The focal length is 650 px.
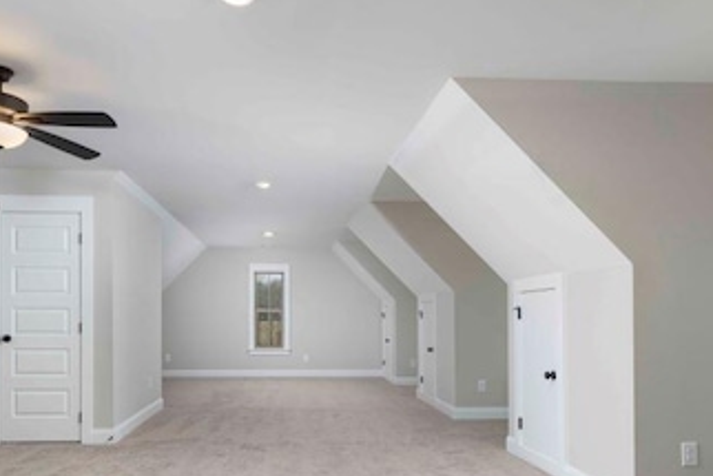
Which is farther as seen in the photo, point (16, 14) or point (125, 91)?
point (125, 91)

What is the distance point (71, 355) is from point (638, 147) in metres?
4.58

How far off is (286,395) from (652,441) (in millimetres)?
6419

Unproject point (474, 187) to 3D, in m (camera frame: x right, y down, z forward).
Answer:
(0.78, -0.32, 4.52)

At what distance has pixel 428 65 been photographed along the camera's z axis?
11.2 ft

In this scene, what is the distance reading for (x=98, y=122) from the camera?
10.9 ft

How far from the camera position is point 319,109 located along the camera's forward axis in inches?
160

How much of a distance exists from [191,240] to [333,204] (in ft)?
11.4

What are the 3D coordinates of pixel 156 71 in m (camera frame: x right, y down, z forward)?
(-1.04, -0.84, 3.43)

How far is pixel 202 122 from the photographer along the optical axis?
14.1ft

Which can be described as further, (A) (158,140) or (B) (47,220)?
(B) (47,220)

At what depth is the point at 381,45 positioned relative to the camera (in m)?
3.18

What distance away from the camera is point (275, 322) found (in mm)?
12316

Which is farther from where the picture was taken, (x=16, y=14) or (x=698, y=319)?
(x=698, y=319)

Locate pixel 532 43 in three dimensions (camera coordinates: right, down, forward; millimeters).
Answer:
(792, -870, 3187)

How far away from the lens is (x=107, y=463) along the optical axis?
182 inches

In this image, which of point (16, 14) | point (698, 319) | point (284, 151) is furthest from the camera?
point (284, 151)

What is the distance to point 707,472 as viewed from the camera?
3.54 m

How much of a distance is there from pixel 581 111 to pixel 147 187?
418 cm

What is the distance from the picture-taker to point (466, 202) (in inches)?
191

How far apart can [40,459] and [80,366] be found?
931 millimetres

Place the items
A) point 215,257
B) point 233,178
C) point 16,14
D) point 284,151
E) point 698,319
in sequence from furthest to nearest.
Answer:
point 215,257
point 233,178
point 284,151
point 698,319
point 16,14

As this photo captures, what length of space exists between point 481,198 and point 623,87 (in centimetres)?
115
